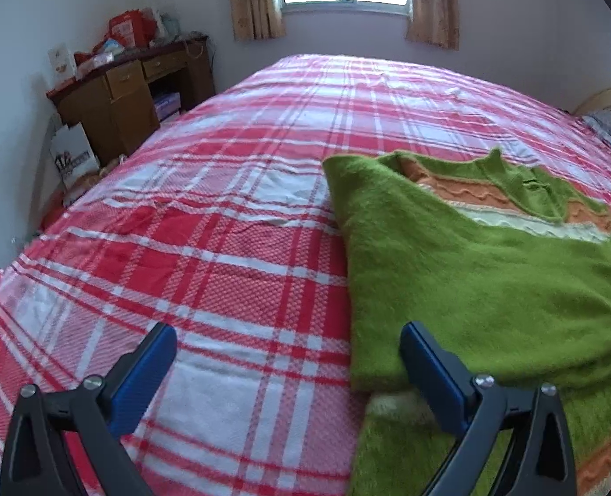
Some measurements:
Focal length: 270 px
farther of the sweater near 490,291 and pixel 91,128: pixel 91,128
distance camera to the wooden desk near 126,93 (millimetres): 1021
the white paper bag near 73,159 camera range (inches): 43
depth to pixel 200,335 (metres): 0.13
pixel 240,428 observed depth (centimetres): 10
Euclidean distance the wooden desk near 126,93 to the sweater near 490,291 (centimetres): 162
